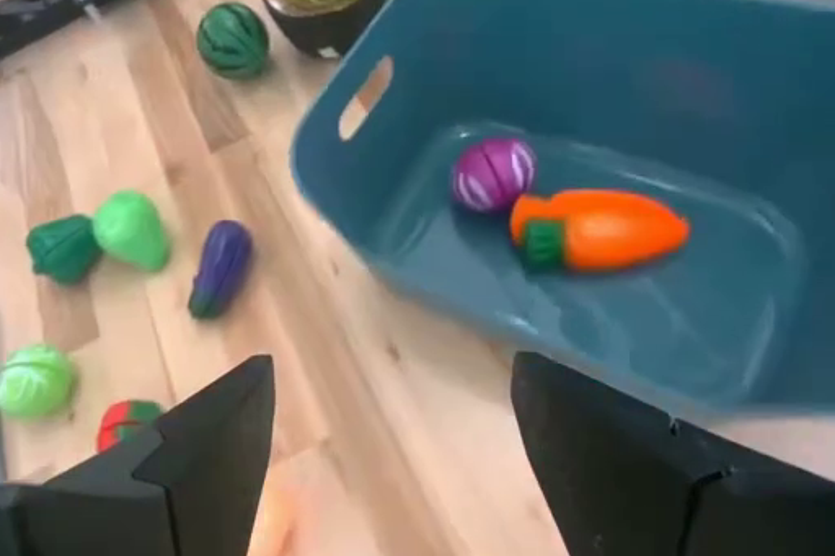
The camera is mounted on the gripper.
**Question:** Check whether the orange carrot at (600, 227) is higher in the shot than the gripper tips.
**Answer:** Yes.

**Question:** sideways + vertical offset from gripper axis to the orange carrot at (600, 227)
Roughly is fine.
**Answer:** The alignment correction needed for the orange carrot at (600, 227) in the gripper frame is 14 centimeters to the right and 2 centimeters down.

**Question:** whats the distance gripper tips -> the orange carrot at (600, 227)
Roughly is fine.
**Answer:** The fingertips are 25 centimeters from the orange carrot at (600, 227).

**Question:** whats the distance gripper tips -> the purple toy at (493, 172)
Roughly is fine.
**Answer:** The fingertips are 26 centimeters from the purple toy at (493, 172).

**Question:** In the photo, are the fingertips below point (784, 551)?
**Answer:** No.

